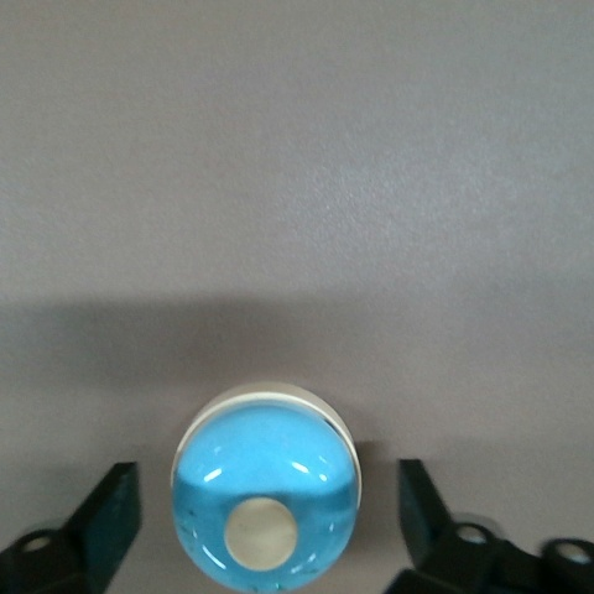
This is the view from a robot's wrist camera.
Measured at the fingertips, my distance to the blue bell at (265,495) is 0.03 m.
